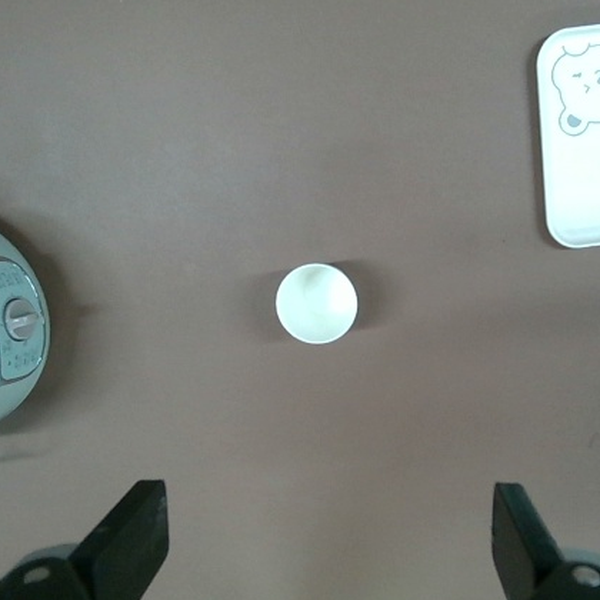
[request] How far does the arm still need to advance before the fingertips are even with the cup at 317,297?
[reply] approximately 404 mm
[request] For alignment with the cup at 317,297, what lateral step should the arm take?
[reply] left: 38 mm
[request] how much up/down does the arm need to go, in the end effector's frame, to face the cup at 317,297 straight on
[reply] up: 32 mm
